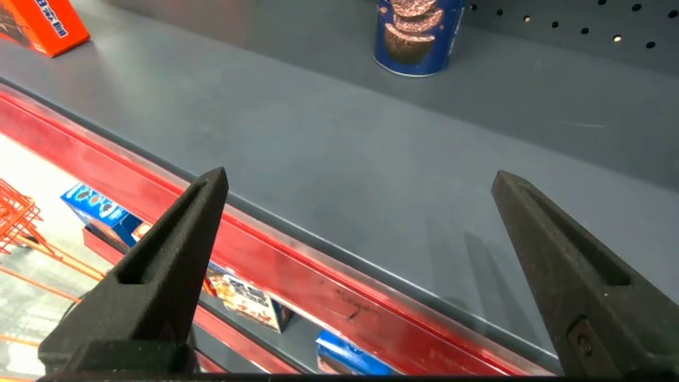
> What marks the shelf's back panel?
The back panel has small round holes in it.
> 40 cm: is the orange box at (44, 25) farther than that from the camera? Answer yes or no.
yes
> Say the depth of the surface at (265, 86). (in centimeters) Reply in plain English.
The camera is 78.9 cm from the surface at (265, 86).
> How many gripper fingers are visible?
There are two gripper fingers visible.
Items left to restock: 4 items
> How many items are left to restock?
There are 4 items left to restock.
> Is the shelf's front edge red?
Yes, it is red.
